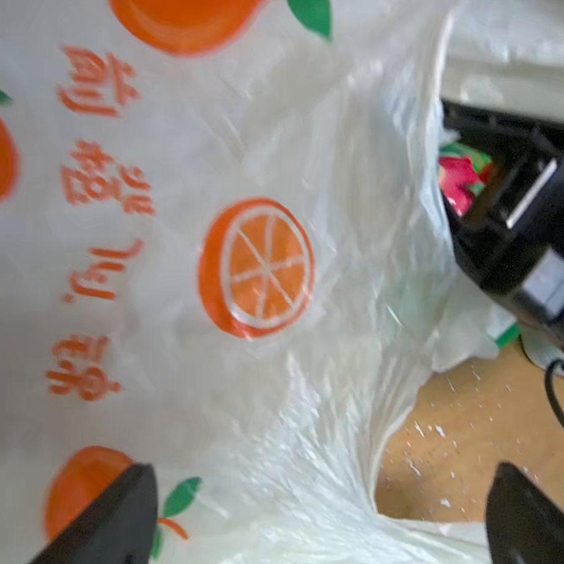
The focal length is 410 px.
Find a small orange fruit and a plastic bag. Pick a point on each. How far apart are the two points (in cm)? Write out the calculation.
Small orange fruit: at (97, 465), depth ≈ 17.0 cm
Plastic bag: at (81, 244), depth ≈ 16.8 cm
Gap in the image plane ≈ 8.6 cm
Depth gap = 17.0 - 16.8 = 0.2 cm
Total distance = sqrt(gap in the image plane^2 + depth gap^2) = sqrt(8.6^2 + 0.2^2) = 8.6 cm
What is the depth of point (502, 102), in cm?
15.7
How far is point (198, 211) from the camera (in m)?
0.16
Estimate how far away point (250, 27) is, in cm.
14.3
